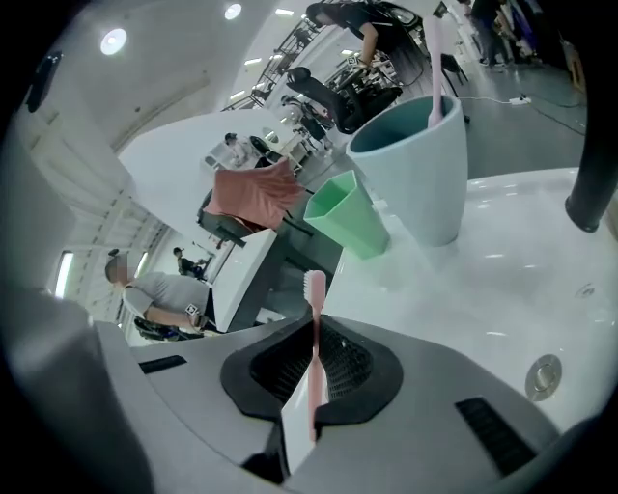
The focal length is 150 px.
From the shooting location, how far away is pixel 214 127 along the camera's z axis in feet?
7.88

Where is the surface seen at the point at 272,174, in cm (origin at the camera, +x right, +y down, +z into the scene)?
(-34.3, -56.5, 104.6)

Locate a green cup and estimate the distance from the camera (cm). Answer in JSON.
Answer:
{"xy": [352, 227], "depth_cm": 13.4}

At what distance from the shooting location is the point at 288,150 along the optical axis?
11.063ft

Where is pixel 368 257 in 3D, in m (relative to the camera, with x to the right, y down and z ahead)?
(0.064, 0.013, 0.175)

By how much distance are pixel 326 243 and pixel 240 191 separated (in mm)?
730

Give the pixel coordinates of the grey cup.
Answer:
[414,163]

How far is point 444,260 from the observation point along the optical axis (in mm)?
113

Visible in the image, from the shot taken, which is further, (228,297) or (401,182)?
(228,297)

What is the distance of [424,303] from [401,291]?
2.6cm

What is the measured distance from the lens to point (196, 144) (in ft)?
7.12

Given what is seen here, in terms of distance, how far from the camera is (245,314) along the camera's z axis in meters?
0.46

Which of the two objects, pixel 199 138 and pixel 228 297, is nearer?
pixel 228 297

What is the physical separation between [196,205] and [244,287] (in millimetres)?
2699

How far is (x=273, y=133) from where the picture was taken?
11.248ft

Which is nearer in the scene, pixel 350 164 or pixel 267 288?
pixel 267 288

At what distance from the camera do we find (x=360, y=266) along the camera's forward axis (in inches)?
7.17

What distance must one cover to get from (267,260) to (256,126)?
4401 mm

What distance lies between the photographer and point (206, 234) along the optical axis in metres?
2.07

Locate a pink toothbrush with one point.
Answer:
(316, 317)
